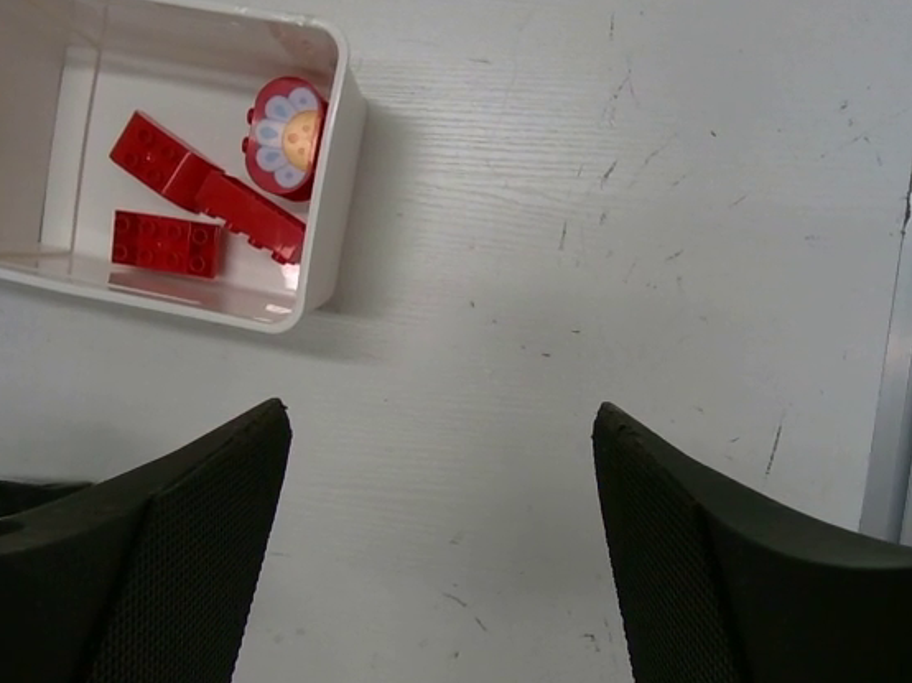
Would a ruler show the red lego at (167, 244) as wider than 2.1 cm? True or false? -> true
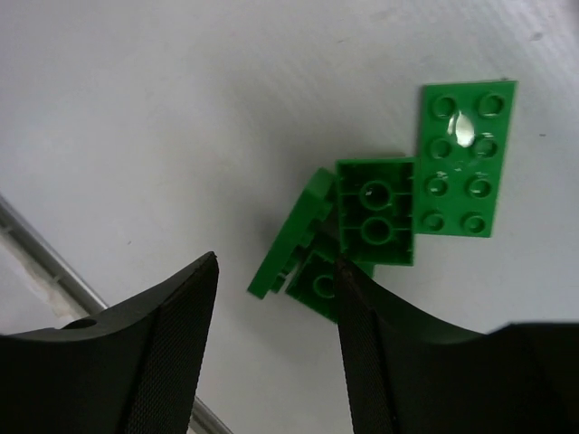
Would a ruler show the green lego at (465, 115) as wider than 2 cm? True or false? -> true
